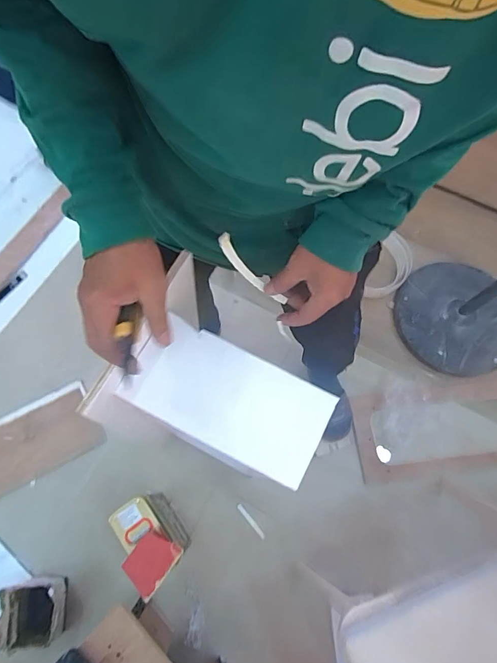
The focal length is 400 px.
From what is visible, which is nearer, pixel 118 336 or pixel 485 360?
pixel 118 336

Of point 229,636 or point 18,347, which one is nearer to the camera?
point 229,636

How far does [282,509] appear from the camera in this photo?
1.096 metres

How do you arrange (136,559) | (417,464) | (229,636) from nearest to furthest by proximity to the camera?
(136,559)
(229,636)
(417,464)

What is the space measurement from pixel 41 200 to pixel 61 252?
8.96 inches

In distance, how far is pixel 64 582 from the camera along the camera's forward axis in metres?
0.951

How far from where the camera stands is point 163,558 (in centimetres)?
77.5

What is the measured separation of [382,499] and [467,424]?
0.332 m

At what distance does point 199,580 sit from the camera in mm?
993

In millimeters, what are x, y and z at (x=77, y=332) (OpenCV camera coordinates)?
(-527, 5, 1210)

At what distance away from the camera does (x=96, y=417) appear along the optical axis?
109.1 centimetres

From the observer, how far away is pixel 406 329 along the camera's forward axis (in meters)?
1.227

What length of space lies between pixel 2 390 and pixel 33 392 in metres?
0.088

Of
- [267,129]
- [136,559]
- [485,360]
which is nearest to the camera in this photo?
[267,129]

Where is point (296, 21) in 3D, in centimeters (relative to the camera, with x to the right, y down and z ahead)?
(2.5, -15.8, 21.1)

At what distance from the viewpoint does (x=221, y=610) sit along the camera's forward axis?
3.220 feet

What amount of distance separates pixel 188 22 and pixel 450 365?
3.912 feet

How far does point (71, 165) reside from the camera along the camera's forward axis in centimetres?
34.2

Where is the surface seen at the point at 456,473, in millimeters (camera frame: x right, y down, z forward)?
(548, 375, 1057)

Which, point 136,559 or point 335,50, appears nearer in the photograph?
point 335,50

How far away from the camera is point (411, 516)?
0.986m

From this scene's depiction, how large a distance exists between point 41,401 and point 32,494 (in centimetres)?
25.4

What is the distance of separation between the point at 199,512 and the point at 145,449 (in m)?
0.225
